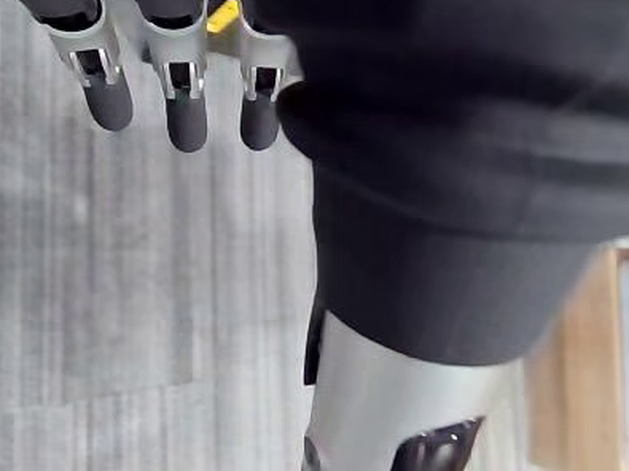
### Is the surface at column 110, row 463 nearer to the point the photo was taken from than the surface at column 612, row 38?
Nope

### With the surface at column 279, row 27 as zero, what's the depth of the surface at column 260, row 276?
Something like 71.4 centimeters.

### Quick one: depth of the surface at column 418, row 307?
Around 6.9 centimeters.

### Which is more close to camera, the surface at column 483, row 301 or the surface at column 107, row 140?
The nearer one is the surface at column 483, row 301.

### I'm wondering how far the surface at column 483, row 301 is from the surface at column 260, row 276.
72.0 centimeters

